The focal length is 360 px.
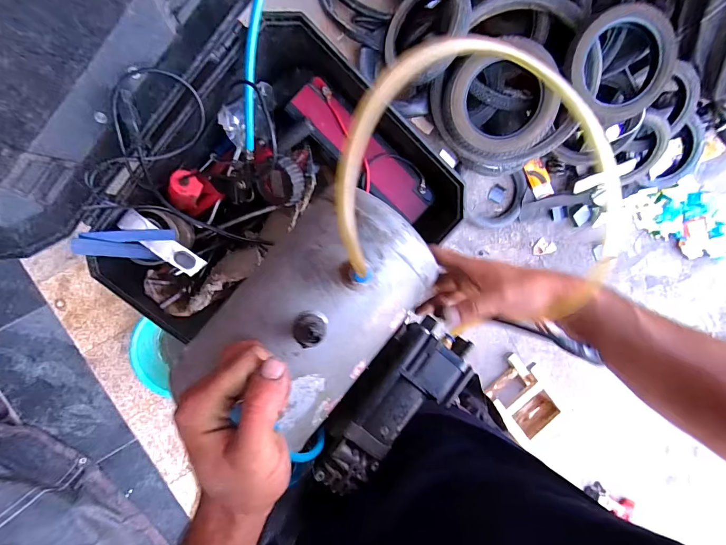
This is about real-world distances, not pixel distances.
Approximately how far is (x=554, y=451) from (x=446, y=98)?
5.945 feet

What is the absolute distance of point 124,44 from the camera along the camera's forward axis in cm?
42.7

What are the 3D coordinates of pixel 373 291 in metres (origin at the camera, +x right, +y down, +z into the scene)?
(0.009, 0.017, 0.330)

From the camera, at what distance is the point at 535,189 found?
1534 millimetres

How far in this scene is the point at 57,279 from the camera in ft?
4.402

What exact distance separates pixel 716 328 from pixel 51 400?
3005mm

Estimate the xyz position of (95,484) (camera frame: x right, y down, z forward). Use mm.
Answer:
(-1003, 793, 1344)

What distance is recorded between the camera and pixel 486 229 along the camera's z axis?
61.53 inches

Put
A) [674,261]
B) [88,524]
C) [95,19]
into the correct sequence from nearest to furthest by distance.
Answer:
[95,19] → [88,524] → [674,261]

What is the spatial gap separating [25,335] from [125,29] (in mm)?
1450

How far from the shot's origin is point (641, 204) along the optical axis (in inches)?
63.66

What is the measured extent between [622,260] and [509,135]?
85.2 centimetres

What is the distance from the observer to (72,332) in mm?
1340

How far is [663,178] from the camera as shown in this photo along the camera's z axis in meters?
1.589

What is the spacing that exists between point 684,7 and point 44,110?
1.843 metres

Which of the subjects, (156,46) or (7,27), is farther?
(156,46)

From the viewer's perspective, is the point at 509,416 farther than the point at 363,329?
Yes

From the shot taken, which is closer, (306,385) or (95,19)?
(306,385)

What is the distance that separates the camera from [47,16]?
0.356m

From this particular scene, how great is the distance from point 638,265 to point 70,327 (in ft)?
7.967

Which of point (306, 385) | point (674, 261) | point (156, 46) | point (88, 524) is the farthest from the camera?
point (674, 261)

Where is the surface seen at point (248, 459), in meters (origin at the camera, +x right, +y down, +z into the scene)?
(-0.067, 0.109, 0.210)

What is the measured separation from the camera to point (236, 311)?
1.127ft
